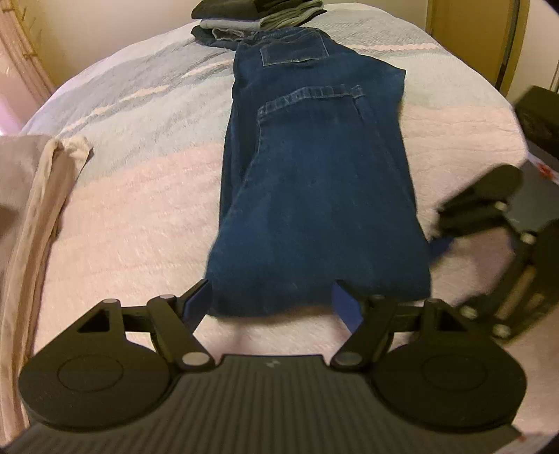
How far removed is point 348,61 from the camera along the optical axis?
0.33m

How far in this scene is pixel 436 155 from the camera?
25.4 cm

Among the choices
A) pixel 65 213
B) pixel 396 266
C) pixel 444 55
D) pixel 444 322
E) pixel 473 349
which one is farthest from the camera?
pixel 444 55

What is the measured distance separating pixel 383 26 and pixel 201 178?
65.4 centimetres

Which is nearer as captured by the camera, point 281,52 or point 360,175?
point 360,175

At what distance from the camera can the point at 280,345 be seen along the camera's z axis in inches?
7.65

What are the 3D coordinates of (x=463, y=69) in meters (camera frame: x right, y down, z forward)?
(0.393, -0.351, 0.364)

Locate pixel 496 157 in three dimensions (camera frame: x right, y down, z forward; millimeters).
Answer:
(294, -102, 248)

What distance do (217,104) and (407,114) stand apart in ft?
0.93

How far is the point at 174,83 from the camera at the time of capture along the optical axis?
43.2 centimetres

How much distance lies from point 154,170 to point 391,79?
355 millimetres

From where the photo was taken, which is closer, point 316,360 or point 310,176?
point 316,360

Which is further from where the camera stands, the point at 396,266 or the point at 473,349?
the point at 396,266

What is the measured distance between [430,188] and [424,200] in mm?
19

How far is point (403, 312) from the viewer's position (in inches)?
3.57

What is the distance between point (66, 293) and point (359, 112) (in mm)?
395

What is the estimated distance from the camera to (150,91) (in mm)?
433

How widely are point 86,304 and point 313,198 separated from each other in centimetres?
25.8

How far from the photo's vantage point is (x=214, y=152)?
312 mm

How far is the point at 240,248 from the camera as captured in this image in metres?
0.18

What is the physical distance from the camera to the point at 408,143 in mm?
266

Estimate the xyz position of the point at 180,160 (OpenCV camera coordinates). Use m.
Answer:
(-0.129, -0.094, 0.311)

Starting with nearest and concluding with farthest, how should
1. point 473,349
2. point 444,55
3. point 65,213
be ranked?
point 473,349
point 65,213
point 444,55
